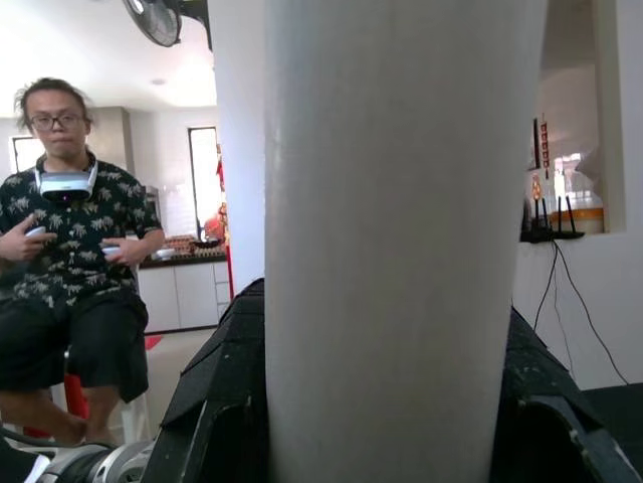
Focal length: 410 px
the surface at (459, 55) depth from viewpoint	5.5 cm
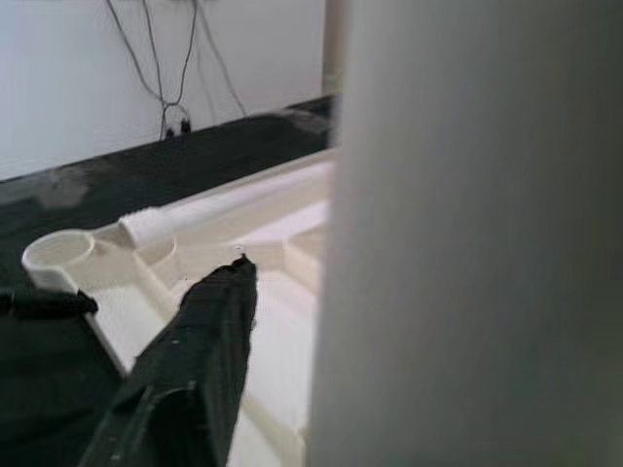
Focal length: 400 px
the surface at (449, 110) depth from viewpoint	4.8 cm
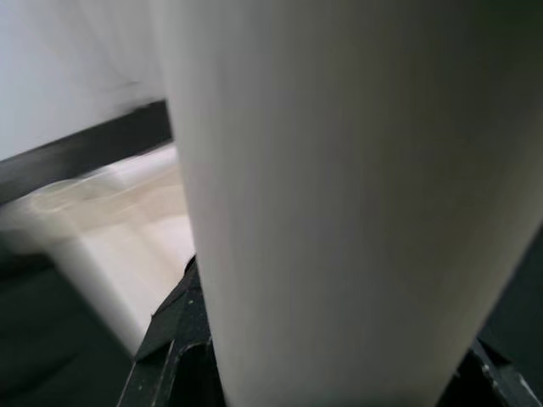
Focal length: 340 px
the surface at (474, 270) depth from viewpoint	5.8 cm
